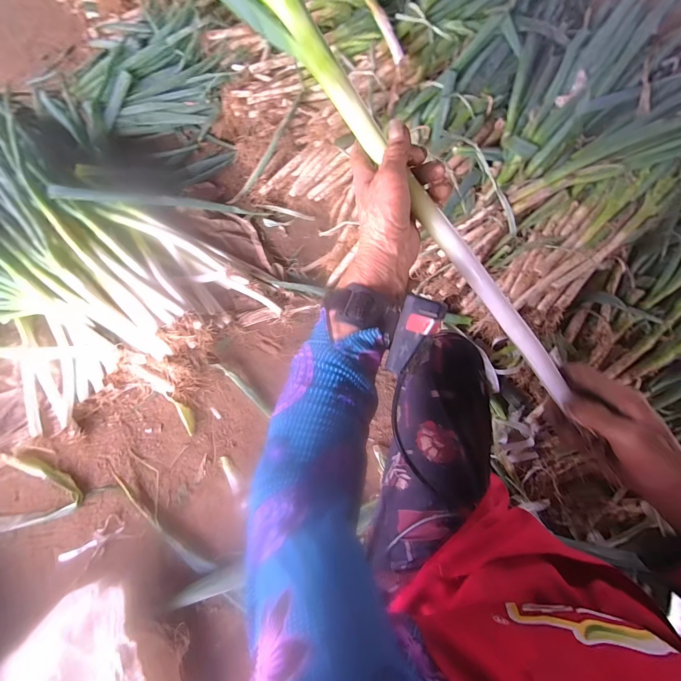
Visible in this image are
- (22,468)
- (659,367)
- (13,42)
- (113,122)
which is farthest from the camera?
(13,42)

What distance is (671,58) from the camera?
0.89m

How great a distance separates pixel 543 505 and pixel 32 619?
104.1 cm

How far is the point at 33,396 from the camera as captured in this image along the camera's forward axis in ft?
2.48

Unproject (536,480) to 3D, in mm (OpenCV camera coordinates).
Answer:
(437, 311, 714)

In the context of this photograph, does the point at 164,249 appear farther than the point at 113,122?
No

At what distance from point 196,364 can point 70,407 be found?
29.6 cm

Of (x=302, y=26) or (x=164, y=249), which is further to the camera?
(x=164, y=249)

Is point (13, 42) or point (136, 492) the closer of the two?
point (136, 492)

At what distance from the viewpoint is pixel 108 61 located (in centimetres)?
95.0

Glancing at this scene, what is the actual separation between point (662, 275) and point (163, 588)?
4.354ft

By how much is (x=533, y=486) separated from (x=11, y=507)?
3.688 feet

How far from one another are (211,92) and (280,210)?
428 millimetres

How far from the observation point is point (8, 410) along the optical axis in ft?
2.44

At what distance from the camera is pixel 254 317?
0.87m

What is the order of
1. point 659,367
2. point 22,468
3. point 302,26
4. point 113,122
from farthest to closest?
point 113,122 → point 659,367 → point 22,468 → point 302,26

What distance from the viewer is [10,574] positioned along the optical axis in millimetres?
638

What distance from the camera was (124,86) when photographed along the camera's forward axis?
95.4 centimetres

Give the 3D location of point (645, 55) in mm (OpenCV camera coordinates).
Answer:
(752, -704, 792)

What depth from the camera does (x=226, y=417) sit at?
2.574ft

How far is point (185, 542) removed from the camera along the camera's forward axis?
66.9 cm

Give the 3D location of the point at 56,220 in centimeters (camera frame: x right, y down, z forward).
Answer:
(-69.8, -29.5, 79.0)

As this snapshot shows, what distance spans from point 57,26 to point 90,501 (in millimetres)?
1884
